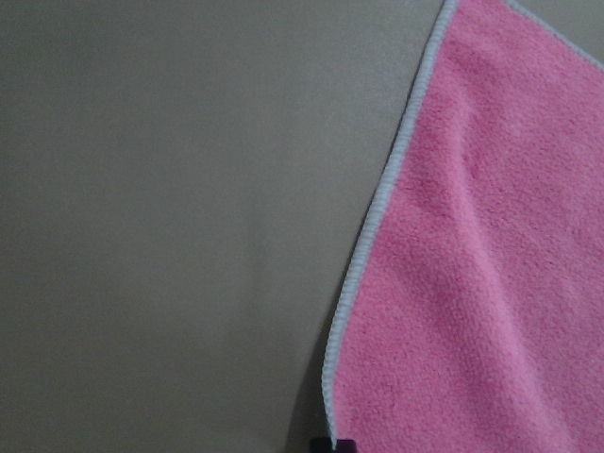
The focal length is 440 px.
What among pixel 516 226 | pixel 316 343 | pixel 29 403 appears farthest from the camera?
pixel 516 226

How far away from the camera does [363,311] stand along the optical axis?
0.176 meters

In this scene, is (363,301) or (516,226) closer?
(363,301)

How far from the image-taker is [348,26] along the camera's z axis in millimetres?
197

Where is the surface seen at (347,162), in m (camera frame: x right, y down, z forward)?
(0.020, -0.028, 0.187)

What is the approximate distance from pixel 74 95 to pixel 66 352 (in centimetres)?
9.0

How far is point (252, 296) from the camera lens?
0.167 m

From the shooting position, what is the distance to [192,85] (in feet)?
0.563

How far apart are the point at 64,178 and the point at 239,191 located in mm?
61

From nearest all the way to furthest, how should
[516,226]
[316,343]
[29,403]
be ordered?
[29,403], [316,343], [516,226]

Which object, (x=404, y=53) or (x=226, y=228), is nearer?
(x=226, y=228)

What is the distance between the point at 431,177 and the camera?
0.633 feet

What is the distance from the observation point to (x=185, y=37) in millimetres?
174

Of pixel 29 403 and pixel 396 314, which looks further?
pixel 396 314

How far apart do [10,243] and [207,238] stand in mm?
64

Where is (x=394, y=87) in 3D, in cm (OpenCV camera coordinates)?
(4.2, -6.4, 19.9)

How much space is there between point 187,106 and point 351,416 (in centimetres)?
13.6

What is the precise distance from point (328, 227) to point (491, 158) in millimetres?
87

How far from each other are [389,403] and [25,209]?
150 mm

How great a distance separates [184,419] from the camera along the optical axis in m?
0.154

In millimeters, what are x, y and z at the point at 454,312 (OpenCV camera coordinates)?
(64, 35, 183)

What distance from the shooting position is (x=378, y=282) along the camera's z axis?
18.0 centimetres

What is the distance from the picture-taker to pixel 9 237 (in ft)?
0.479
